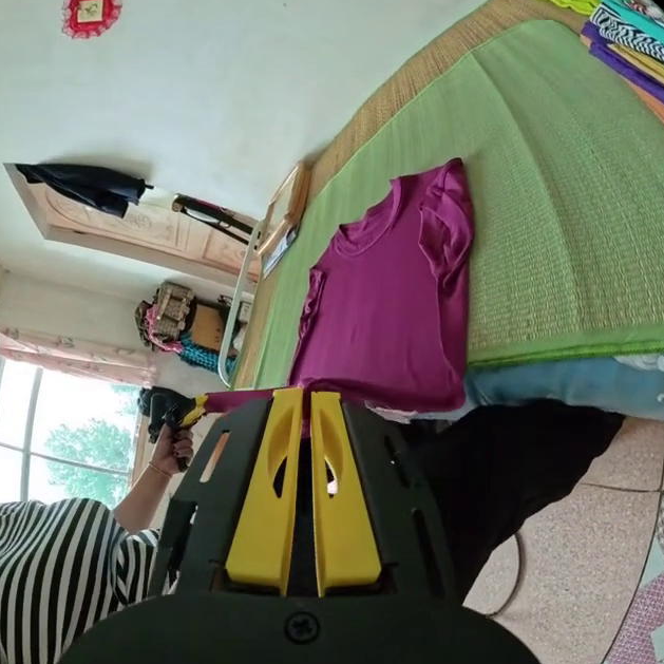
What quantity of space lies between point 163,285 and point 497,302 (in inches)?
103.36

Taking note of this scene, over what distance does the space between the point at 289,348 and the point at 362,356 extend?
349 mm

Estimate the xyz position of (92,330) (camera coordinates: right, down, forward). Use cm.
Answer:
(-253.6, -14.5, 253.5)

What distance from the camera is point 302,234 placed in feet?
3.345

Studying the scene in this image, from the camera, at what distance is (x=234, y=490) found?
6.6cm

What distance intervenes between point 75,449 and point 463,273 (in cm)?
385.6

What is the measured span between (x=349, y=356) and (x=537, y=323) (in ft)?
1.089

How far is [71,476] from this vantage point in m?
2.226

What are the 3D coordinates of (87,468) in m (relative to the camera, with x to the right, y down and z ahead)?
(-2.795, 1.404, 2.358)

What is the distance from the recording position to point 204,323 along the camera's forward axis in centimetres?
257.7

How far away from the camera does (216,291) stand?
2.529 m

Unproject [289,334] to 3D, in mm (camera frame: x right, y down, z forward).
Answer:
(-120, 4, 844)

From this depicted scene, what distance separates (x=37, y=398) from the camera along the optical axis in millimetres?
2216

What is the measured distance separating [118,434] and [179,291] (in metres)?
1.845

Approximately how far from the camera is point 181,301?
2376 millimetres

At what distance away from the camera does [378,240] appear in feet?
1.917

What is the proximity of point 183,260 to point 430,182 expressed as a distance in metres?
2.226

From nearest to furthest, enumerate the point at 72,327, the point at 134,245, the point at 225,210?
the point at 225,210 < the point at 134,245 < the point at 72,327

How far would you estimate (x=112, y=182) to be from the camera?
1.142 metres

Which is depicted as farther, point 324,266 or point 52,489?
point 52,489

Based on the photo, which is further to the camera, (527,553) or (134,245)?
(134,245)

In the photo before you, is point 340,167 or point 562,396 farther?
point 340,167

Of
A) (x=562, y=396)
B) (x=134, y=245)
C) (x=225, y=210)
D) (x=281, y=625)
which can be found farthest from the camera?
(x=134, y=245)
